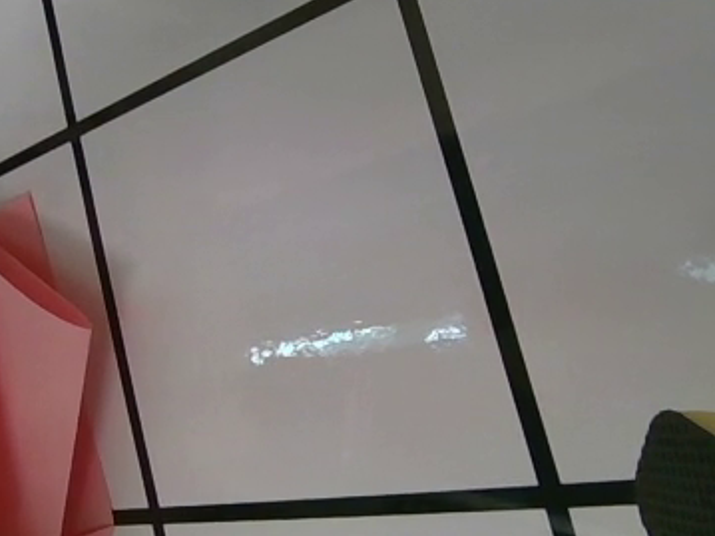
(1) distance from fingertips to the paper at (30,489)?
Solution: Approx. 154 millimetres
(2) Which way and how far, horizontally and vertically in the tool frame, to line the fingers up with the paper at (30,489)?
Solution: Left by 63 millimetres, down by 107 millimetres
